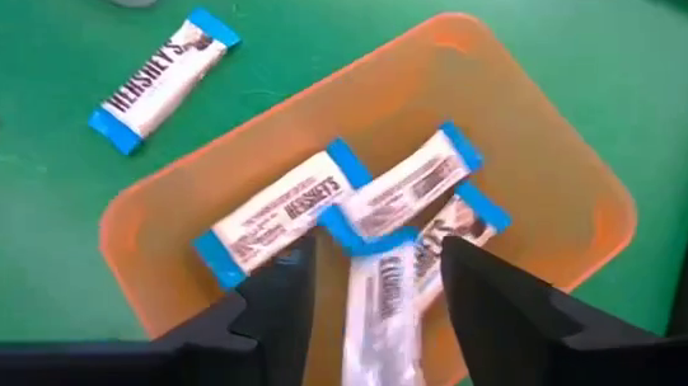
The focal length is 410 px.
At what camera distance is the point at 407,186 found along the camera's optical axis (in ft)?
0.695

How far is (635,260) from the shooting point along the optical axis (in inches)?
8.90

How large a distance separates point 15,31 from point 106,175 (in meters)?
0.111

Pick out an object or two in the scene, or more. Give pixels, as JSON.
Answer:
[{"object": "blue-and-white bar", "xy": [382, 324]}]

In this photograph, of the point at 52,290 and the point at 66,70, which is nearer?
the point at 52,290

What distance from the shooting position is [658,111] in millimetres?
251

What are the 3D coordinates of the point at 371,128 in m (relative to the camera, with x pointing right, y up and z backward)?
(0.016, 0.036, -0.232)

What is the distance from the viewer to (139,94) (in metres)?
0.231

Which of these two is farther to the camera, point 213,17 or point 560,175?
point 213,17

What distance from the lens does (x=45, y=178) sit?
0.735ft

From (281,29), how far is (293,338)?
22.1cm

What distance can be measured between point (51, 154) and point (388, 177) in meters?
0.184

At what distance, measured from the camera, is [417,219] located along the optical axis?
0.219 meters

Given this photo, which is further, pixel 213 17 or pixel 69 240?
pixel 213 17

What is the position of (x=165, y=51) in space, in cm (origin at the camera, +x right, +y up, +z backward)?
(-10.3, 8.2, -23.9)

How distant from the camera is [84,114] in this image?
0.234m

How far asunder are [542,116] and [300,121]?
0.345ft

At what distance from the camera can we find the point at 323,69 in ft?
0.816
